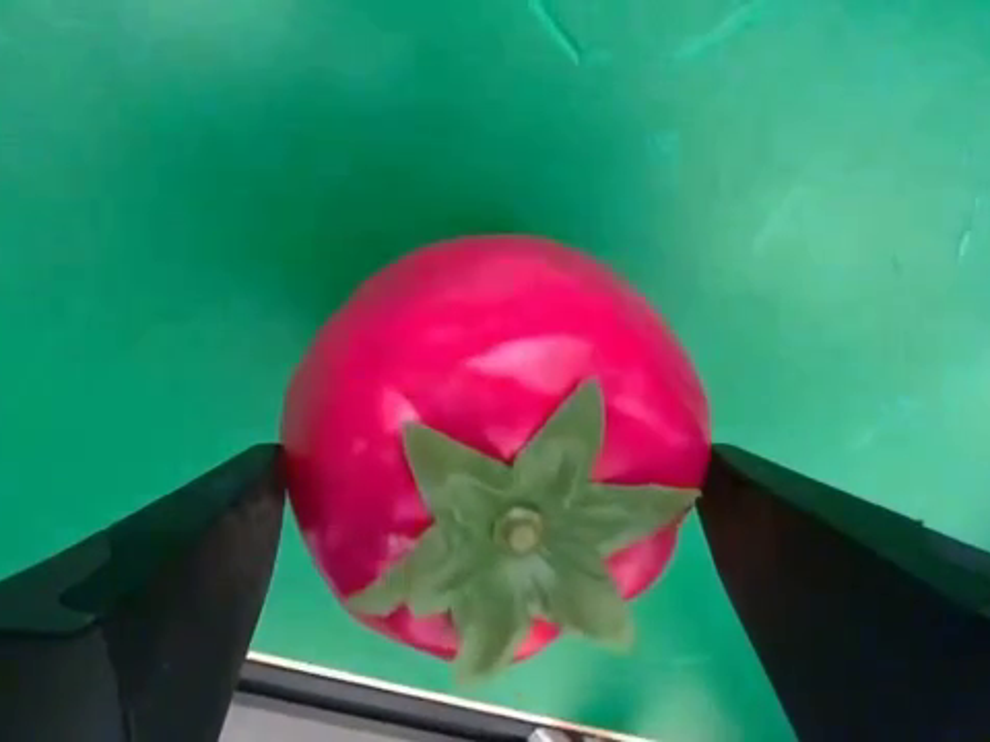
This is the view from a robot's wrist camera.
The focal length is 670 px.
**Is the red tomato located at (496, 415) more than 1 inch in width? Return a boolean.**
True

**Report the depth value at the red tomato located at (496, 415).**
I'd estimate 0.091 meters.

